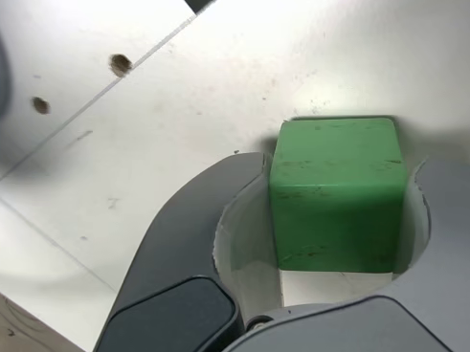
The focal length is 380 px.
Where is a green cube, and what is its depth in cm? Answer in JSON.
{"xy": [339, 169], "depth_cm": 11.2}
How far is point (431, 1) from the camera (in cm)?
11.3
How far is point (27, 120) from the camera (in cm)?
17.6
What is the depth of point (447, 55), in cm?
12.2
